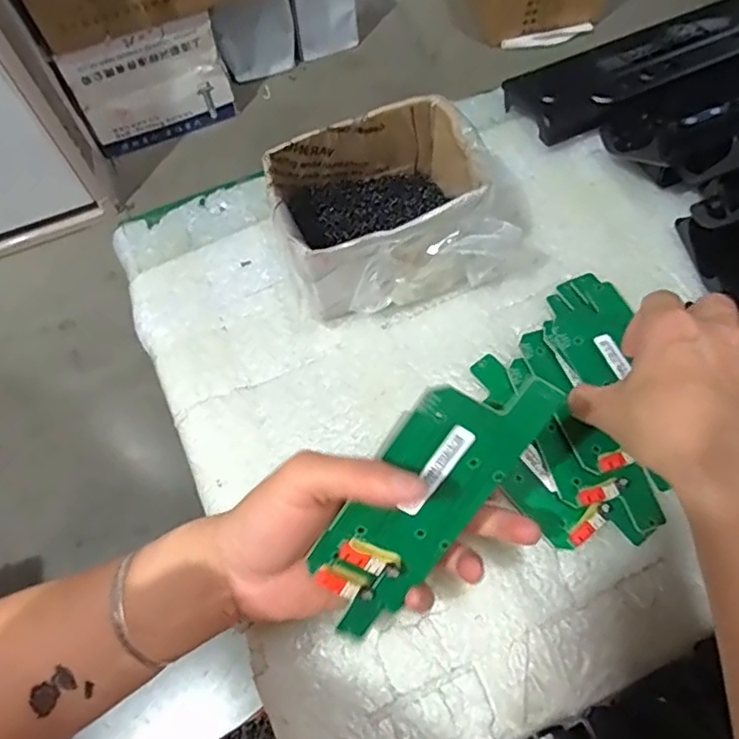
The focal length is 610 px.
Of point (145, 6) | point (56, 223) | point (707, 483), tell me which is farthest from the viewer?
point (56, 223)

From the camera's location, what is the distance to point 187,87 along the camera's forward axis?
4.807 ft

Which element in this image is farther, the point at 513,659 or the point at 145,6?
the point at 145,6

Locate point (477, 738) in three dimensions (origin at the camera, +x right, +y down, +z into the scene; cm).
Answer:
(5.4, 18.6, 30.7)

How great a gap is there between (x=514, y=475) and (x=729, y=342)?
0.133m

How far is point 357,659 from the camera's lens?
324 millimetres

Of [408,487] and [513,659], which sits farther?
[513,659]

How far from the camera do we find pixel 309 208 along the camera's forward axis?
403 millimetres

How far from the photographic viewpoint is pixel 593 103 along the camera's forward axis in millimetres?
447

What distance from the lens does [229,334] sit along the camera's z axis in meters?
0.408

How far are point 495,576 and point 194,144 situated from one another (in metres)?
1.540

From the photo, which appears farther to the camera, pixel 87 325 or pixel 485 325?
pixel 87 325

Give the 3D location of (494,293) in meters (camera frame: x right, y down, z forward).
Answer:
(0.085, -0.051, 0.415)

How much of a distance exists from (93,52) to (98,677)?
138.7 centimetres

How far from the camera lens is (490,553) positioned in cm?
34.3

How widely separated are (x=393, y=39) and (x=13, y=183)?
109.0 centimetres

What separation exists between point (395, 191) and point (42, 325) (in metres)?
1.140

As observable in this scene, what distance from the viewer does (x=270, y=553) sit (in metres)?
0.274

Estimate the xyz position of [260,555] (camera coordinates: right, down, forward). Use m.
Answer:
(-0.049, 0.083, 0.274)

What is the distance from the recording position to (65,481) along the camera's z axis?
1301mm

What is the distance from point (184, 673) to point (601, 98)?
1.064 meters

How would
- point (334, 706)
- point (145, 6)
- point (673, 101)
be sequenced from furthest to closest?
point (145, 6) → point (673, 101) → point (334, 706)

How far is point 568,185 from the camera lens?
17.61 inches
